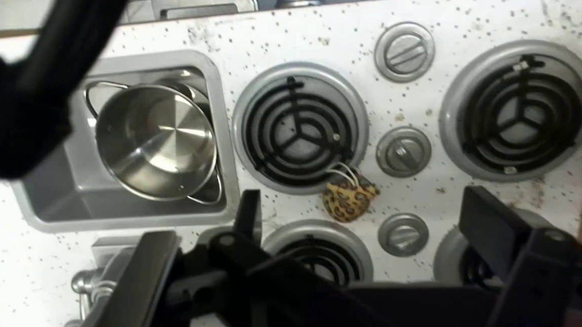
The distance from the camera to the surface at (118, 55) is 366 millimetres.
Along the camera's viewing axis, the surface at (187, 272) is 109 millimetres out.
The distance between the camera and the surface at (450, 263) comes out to 384 millimetres.
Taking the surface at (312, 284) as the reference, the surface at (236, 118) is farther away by 278 millimetres.
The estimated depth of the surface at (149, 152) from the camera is 423 millimetres.
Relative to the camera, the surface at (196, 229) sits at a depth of 420 millimetres.
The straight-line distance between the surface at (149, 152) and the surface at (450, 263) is 349 millimetres.
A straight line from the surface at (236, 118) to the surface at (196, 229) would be 141 millimetres long.
